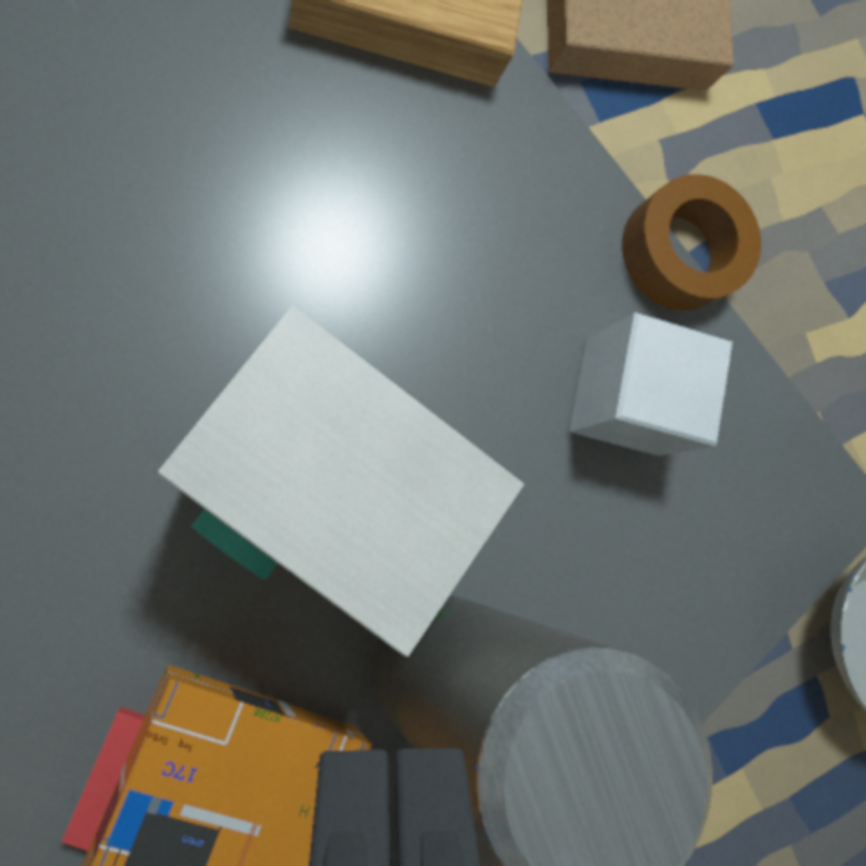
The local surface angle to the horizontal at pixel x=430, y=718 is 90 deg.
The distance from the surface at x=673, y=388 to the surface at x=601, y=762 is 0.16 m.
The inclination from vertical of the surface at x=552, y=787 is 90 deg.
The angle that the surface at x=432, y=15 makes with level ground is 0 deg.
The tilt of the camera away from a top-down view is 16 deg.
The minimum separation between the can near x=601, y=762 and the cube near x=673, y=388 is 0.08 m.
